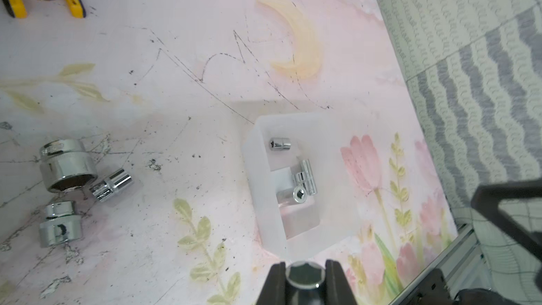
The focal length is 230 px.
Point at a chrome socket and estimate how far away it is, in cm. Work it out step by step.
Location: (61, 225)
Endpoints: (55, 203), (63, 243)
Size in pixels = √((63 − 55)² + (243 − 203)²) = 41 px
Actual size ≈ 3.0 cm
Depth = focal length × actual size ÷ size in pixels = 230 × 3.0 ÷ 41 = 16.8 cm
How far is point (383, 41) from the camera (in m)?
0.603
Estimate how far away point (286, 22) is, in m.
0.417
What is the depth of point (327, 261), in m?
0.092
